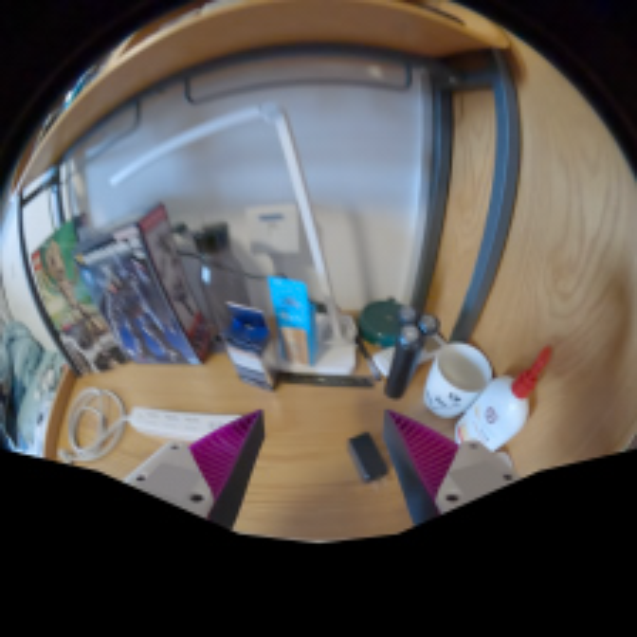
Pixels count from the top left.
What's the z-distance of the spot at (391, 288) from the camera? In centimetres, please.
56.7 cm from the camera.
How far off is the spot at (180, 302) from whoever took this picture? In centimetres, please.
It's 37.4 cm away.
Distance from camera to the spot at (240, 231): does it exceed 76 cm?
no
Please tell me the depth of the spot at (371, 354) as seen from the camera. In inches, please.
Close to 18.0 in.
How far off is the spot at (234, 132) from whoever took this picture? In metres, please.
The depth is 0.327 m.
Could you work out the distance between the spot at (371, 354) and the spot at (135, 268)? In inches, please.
About 16.9 in.
